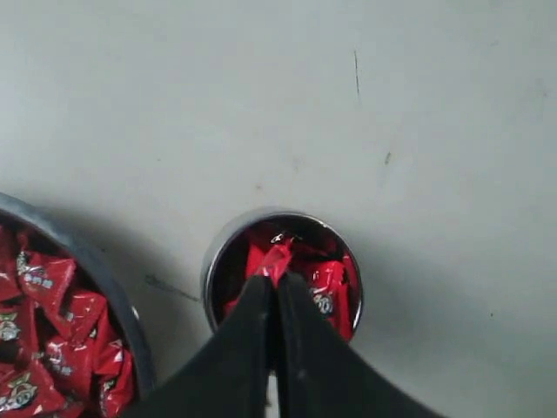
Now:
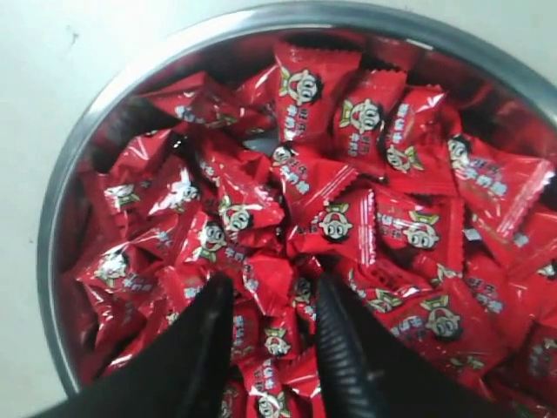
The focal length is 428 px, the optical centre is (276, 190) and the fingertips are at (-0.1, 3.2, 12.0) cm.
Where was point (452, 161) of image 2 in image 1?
[17, 271]
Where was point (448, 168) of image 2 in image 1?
[14, 276]
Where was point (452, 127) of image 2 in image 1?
[21, 247]
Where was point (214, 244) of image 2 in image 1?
out of view
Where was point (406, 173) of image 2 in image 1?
out of view
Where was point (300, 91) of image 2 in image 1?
out of view
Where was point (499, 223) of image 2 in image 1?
[52, 308]
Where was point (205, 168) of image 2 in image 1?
out of view
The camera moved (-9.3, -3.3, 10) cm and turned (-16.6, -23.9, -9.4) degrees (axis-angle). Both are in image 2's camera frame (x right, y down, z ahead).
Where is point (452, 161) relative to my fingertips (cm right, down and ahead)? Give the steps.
In image 1: (17, 271)
Lens distortion: small
Without the rotation = (17, 271) rotated by (16.6, 23.9, 9.4) degrees = (223, 118)
Disparity in x = 223 - 452 = -229 px
Pixels from centre = 223 - 276 = -53 px
Depth = (focal length · move right - pixels from centre · move ahead) / disparity = (428 · (-9.3) - (-53) · 10) / (-229) = (-3980.4 - (-530)) / (-229) = -3450.4 / (-229) = 15.1 cm
Right of the camera = (x - centre x) · depth / focal length = (452 - 276) · 15.1 / 428 = 6.2 cm
Down from the camera = (y - centre y) · depth / focal length = (161 - 190) · 15.1 / 428 = -1.0 cm
From the fingertips = (right, down, depth) - fingertips = (6.2, -1.0, 15.1) - (-0.1, 3.2, 12.0) = (6.3, -4.2, 3.1) cm
Between the fingers? no
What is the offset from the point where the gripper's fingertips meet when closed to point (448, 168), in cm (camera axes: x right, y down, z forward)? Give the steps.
In image 1: (14, 276)
Lens distortion: small
Without the rotation = (14, 276) rotated by (16.6, 23.9, 9.4) degrees = (221, 122)
Disparity in x = 221 - 448 = -227 px
Pixels from centre = 221 - 276 = -55 px
Depth = (focal length · move right - pixels from centre · move ahead) / disparity = (428 · (-9.3) - (-55) · 10) / (-227) = (-3980.4 - (-550)) / (-227) = -3430.4 / (-227) = 15.1 cm
Right of the camera = (x - centre x) · depth / focal length = (448 - 276) · 15.1 / 428 = 6.1 cm
Down from the camera = (y - centre y) · depth / focal length = (168 - 190) · 15.1 / 428 = -0.8 cm
From the fingertips = (right, down, depth) - fingertips = (6.1, -0.8, 15.1) - (-0.1, 3.2, 12.0) = (6.2, -4.0, 3.1) cm
Between the fingers? no
